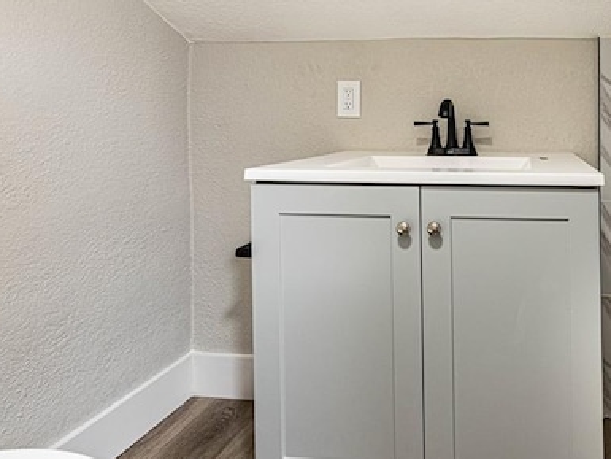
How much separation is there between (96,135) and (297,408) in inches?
32.6

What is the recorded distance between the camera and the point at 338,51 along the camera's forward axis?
2.35 meters

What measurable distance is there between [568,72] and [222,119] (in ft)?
3.42

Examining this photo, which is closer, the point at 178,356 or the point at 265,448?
the point at 265,448

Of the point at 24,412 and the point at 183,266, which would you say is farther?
the point at 183,266

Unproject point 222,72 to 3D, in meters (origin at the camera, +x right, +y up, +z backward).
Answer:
(-0.26, 0.49, -2.41)

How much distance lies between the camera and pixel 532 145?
228 cm

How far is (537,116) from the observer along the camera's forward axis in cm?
226

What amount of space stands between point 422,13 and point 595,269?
92cm

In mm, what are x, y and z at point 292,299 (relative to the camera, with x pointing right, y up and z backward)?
(-29, -155, -1729)

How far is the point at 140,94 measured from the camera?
2.12 metres

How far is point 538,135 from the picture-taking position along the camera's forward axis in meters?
2.27

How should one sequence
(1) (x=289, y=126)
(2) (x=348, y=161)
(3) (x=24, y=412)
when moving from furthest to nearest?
(1) (x=289, y=126) → (2) (x=348, y=161) → (3) (x=24, y=412)

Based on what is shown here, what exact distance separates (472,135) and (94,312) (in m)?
1.18

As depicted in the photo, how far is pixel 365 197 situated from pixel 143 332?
87 cm

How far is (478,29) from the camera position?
2.22m

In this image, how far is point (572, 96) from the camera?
7.35 feet

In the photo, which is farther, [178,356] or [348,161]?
[178,356]

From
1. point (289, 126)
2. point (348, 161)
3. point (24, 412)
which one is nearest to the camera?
point (24, 412)

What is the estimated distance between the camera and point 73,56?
1.80 m

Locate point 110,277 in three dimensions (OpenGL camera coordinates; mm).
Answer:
(-509, -124, -2009)

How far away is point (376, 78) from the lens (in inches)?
92.1

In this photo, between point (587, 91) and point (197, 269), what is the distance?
51.3 inches
